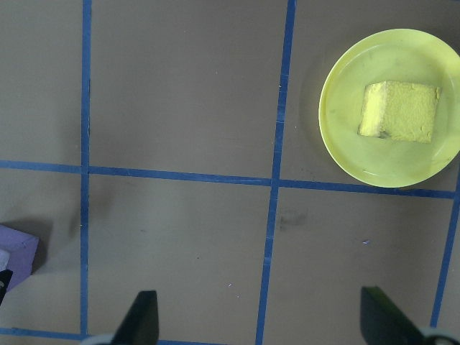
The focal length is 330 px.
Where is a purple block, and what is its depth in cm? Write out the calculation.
Pixel: (18, 246)
Opposite edges: (19, 231), (19, 283)
Size in the image = 283 - 231 = 52 px
Real size ≈ 6.5 cm
Distance from the camera = focal length × real size / size in the image = 330 × 6.5 / 52 = 41.2 cm
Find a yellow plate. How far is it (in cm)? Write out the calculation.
Pixel: (398, 54)
Opposite edges: (389, 30), (389, 186)
Size in the image = 186 - 30 = 156 px
Real size ≈ 18.3 cm
Distance from the camera = focal length × real size / size in the image = 330 × 18.3 / 156 = 38.7 cm
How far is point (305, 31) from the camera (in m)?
0.396
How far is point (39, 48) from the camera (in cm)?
40.1
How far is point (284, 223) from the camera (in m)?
0.435
